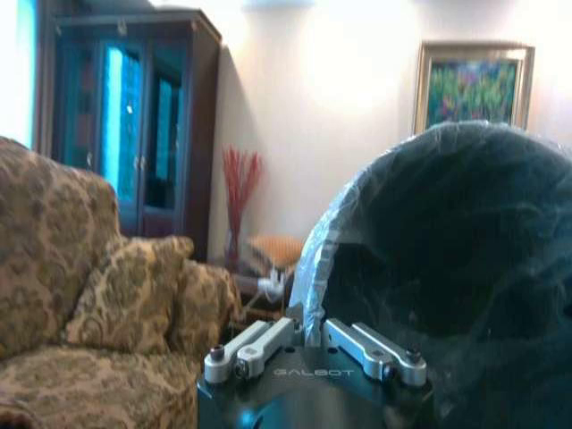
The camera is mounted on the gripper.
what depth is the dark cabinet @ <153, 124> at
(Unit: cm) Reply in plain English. The dark cabinet @ <153, 124> sits 255 centimetres from the camera.
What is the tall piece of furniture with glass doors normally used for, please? It is normally used for storing and displaying things.
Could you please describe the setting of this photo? It looks like a living room with light-coloured walls.
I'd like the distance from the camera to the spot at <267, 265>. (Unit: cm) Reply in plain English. The range from the camera to the spot at <267, 265> is 206 centimetres.
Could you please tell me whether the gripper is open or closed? Slightly open
